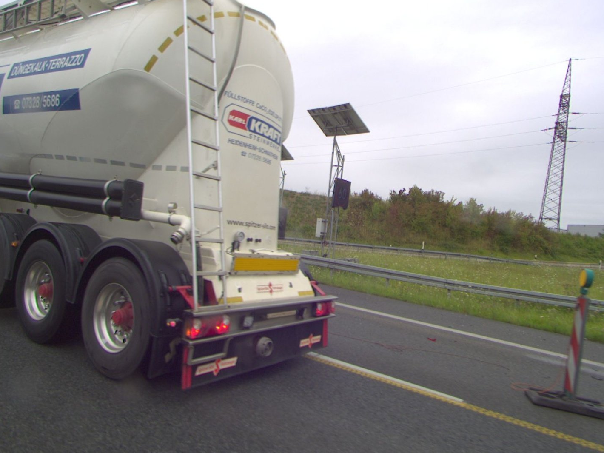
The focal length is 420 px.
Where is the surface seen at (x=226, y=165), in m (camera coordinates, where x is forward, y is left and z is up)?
(3.39, 0.60, 0.47)

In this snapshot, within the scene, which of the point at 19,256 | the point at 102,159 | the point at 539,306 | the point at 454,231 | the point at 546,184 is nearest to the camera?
the point at 102,159

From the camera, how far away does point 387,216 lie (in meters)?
47.5

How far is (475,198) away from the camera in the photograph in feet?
164

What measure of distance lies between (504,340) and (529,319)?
3317 millimetres

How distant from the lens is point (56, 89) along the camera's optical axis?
14.6 ft

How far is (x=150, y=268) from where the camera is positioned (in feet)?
11.7

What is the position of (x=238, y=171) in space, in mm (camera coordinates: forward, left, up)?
(3708, 553, 463)

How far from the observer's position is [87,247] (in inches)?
160

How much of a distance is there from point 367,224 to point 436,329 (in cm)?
3771

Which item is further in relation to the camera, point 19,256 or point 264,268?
point 19,256

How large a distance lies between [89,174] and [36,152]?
91cm

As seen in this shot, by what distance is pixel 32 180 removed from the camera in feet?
15.6

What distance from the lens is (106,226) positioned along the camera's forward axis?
4.84m

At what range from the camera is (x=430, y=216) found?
152 ft

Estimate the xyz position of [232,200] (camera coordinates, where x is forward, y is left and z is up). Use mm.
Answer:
(3770, 614, 223)

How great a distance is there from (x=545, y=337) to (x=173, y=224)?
8343 millimetres

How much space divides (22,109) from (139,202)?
212 centimetres

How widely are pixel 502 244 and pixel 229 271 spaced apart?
51045 mm

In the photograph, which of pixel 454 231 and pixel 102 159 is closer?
pixel 102 159

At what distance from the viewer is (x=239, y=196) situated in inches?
154

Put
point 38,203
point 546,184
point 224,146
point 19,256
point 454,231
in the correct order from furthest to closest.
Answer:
point 546,184 > point 454,231 > point 38,203 > point 19,256 > point 224,146

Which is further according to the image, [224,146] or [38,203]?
[38,203]
